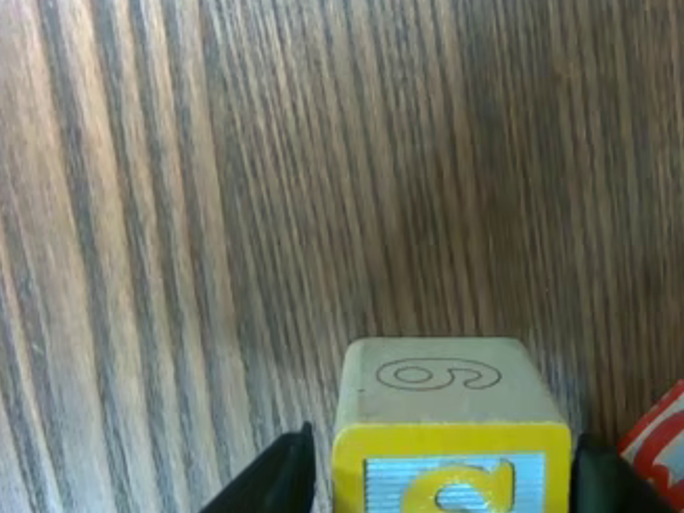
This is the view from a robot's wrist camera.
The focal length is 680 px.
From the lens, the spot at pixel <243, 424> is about 117 mm away.
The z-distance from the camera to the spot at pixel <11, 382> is 118 mm.
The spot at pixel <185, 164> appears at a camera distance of 107 mm.
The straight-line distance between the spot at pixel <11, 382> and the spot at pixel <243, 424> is 37 mm.
